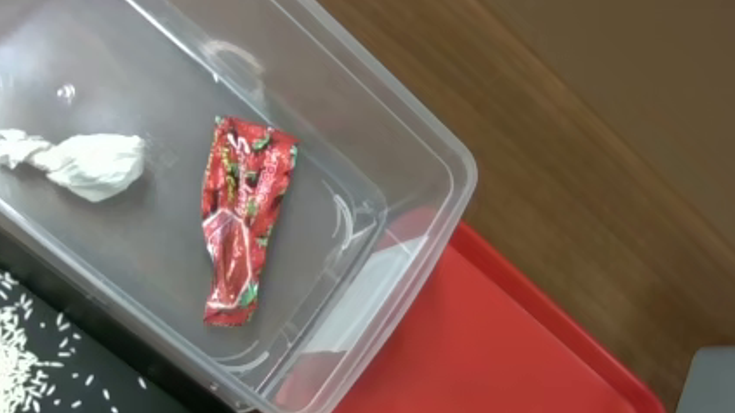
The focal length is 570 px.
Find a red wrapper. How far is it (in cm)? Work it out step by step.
Pixel: (254, 151)
Endpoints: (202, 216), (270, 232)
Size in pixels = √((270 − 202)² + (232 − 216)²) = 70 px
Physical size ≈ 4.2 cm
Depth = focal length × physical size / size in pixels = 570 × 4.2 / 70 = 34.2 cm
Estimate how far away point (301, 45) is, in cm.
32.2
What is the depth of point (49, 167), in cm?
30.8
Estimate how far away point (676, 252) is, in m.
0.526
